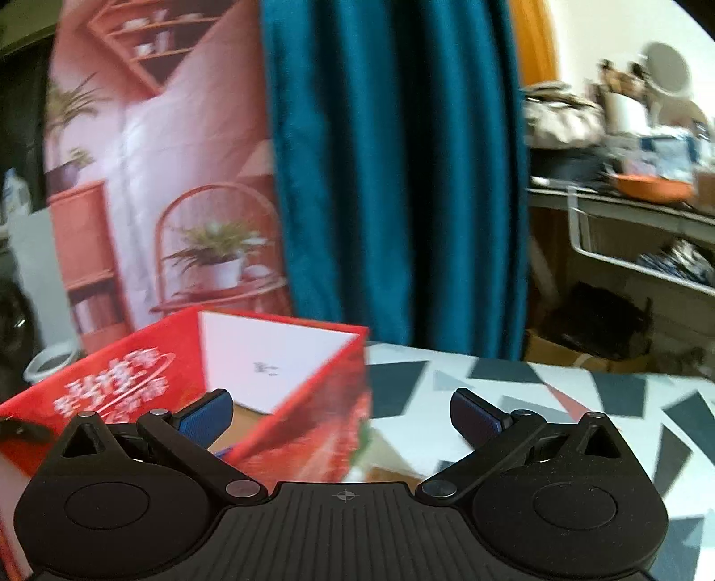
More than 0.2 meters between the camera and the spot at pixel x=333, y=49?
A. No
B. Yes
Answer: B
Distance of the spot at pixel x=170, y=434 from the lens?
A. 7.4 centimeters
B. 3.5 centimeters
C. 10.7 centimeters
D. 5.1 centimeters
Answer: A
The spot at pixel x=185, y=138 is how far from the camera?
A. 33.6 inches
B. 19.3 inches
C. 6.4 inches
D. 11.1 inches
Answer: A
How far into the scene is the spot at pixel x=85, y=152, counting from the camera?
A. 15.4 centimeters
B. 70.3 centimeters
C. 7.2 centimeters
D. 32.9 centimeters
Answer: B
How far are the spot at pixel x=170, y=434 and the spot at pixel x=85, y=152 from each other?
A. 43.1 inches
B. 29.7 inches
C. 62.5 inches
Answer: A
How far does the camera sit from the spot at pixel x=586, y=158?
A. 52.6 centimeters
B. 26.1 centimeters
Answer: A
